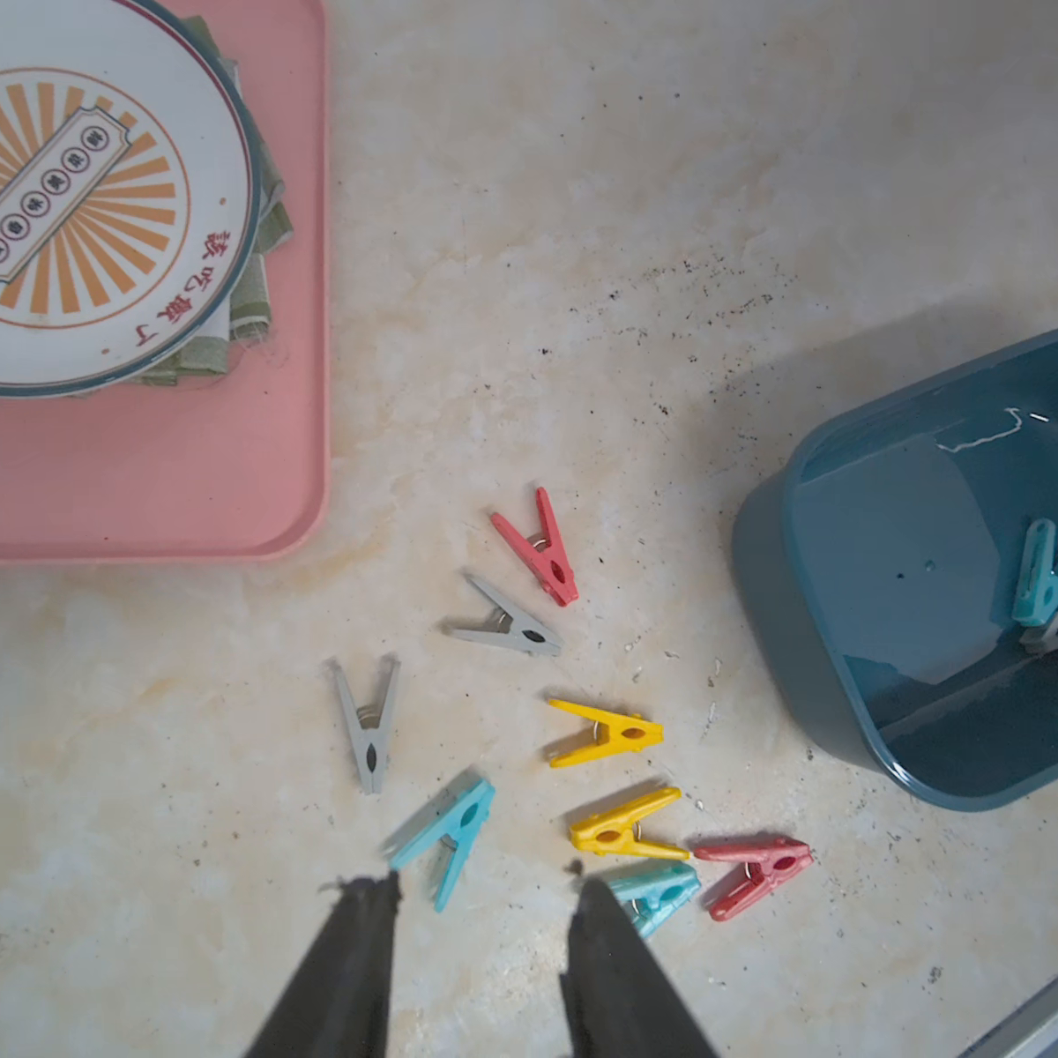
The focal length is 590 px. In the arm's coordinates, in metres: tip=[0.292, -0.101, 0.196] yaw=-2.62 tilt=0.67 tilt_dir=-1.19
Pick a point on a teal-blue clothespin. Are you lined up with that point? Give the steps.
Teal-blue clothespin: at (1033, 596)
Going straight down, the gripper lands at: (412, 753)
Gap right in the image ≈ 0.321 m
Gap up in the image ≈ 0.071 m
Image right, in the arm's axes = (cos(yaw), sin(yaw)) = (cos(-2.62), sin(-2.62)) = (-0.867, -0.498)
Image up, in the arm's axes = (-sin(yaw), cos(yaw)) = (0.498, -0.867)
Move = gap right × image right + gap up × image up = 0.321 × (-0.867, -0.498) + 0.071 × (0.498, -0.867) = (-0.243, -0.221) m
Target = tip + move = (0.292, -0.101) + (-0.243, -0.221) = (0.049, -0.322) m
Length of the move = √((-0.243)² + (-0.221)²) = 0.328 m
Lined up (within 0.02 m)? 0.328 ≥ 0.02, so no
